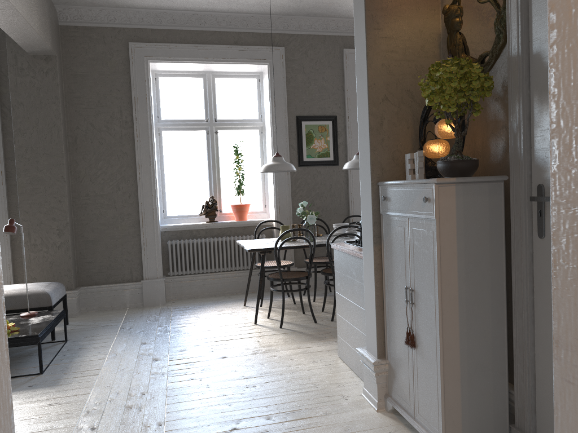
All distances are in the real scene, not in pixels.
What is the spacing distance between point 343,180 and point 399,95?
3.49 metres

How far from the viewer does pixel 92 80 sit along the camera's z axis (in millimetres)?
5491

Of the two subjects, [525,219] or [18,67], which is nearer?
[525,219]

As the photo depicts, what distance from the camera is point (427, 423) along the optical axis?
93.7 inches

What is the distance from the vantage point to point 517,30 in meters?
2.14

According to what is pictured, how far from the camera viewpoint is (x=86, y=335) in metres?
4.64

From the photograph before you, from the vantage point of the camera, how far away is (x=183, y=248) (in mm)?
5927

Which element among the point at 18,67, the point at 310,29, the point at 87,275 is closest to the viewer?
the point at 18,67

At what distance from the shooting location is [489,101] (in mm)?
2448

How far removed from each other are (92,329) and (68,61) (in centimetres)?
289

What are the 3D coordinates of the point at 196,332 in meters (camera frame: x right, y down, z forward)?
(-1.05, 1.06, 4.57)

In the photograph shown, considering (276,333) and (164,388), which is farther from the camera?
(276,333)

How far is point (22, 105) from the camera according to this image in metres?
5.15

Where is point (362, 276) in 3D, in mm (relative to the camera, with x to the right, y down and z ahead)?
(325, 379, 3154)

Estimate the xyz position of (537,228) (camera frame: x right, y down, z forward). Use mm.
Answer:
(970, 52, 2142)

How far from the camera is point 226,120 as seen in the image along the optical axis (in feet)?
20.6

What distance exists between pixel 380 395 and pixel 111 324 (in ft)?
10.5

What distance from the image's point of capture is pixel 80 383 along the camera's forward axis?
11.3ft

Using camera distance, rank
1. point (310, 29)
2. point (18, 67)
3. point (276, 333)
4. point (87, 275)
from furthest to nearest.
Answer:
point (310, 29) > point (87, 275) > point (18, 67) > point (276, 333)

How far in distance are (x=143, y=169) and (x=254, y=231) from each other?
1508 millimetres

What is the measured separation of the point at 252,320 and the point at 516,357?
305 cm

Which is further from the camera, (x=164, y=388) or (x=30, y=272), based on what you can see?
(x=30, y=272)

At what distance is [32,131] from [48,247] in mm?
1220
